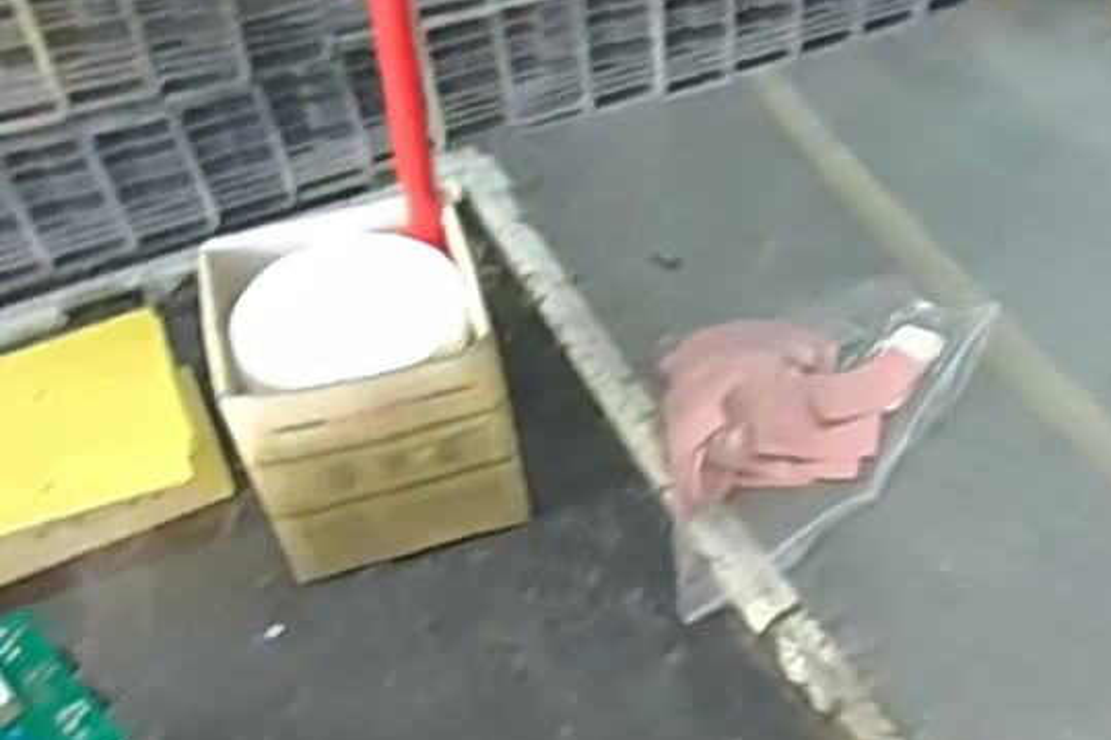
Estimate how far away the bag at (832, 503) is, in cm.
56.7
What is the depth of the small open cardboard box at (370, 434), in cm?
54.4
